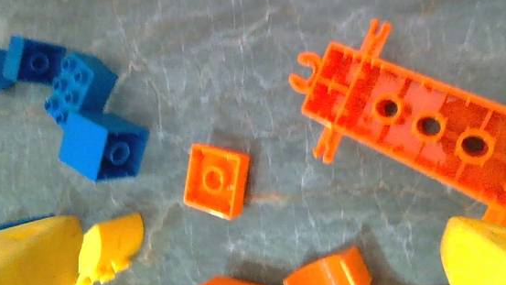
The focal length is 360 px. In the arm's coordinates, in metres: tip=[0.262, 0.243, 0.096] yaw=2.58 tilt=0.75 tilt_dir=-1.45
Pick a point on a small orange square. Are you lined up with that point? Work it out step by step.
Small orange square: pixel (218, 170)
Where the gripper would land if lowered vertically: (353, 193)
Gap right in the picture ≈ -0.066 m
Gap up in the picture ≈ 0.008 m
Picture right, in the arm's axes = (cos(yaw), sin(yaw)) = (cos(2.58), sin(2.58)) = (-0.846, 0.533)
Picture up, in the arm's axes = (-sin(yaw), cos(yaw)) = (-0.533, -0.846)
Move = gap right · picture right + gap up · picture up = -0.066 · (-0.846, 0.533) + 0.008 · (-0.533, -0.846) = (0.052, -0.042) m
Goal = tip + move = (0.262, 0.243) + (0.052, -0.042) = (0.314, 0.201) m
Length of the move = √(0.052² + (-0.042)²) = 0.067 m
Lined up (within 0.02 m)? 0.067 ≥ 0.02, so no
